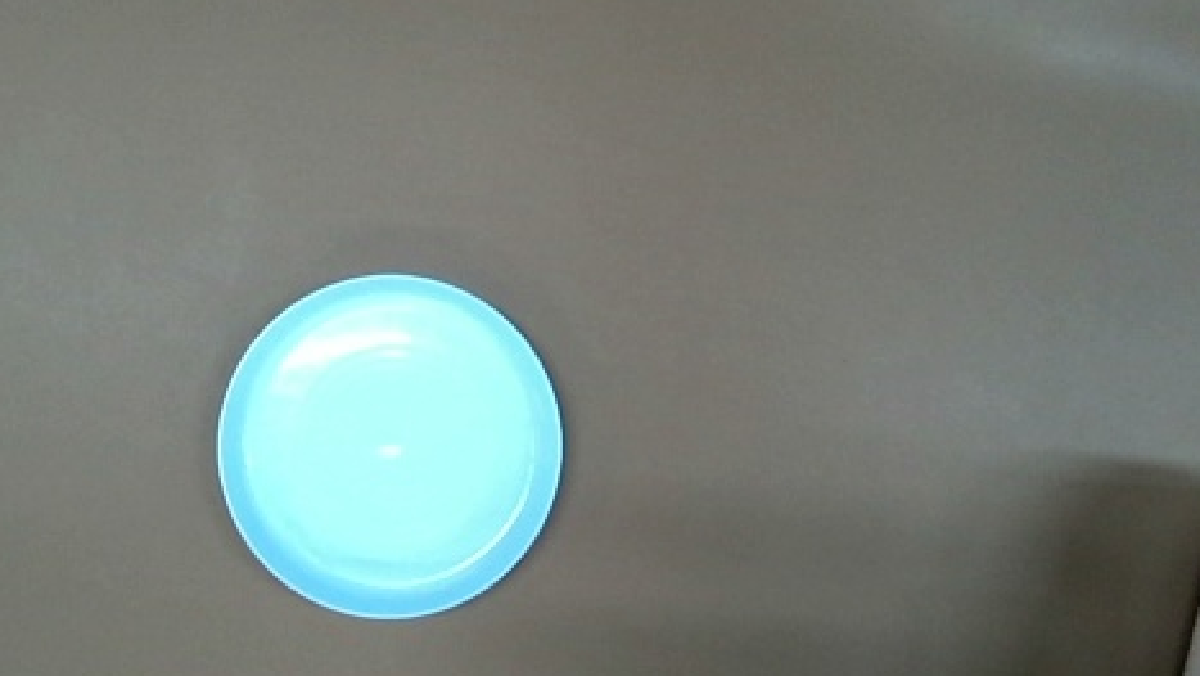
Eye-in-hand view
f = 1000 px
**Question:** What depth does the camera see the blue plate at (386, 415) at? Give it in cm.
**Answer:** Its depth is about 55.0 centimetres.

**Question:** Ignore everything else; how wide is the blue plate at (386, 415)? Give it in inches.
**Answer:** Just about 7.3 inches.

